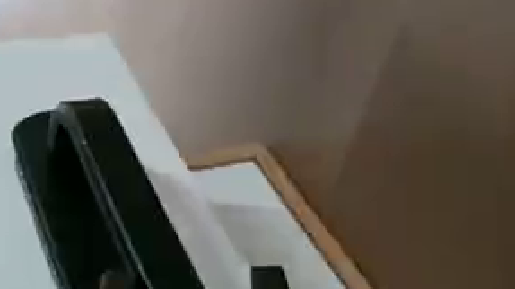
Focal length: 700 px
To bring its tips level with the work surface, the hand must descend 6.0 inches.
